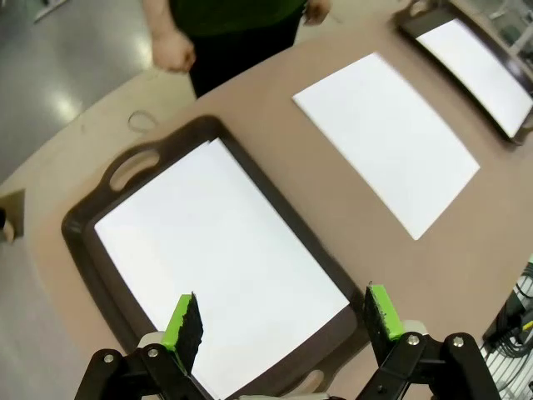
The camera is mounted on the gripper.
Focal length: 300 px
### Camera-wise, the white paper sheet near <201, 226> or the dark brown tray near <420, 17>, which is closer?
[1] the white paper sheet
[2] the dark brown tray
1

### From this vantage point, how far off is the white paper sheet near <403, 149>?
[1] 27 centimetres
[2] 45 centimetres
2

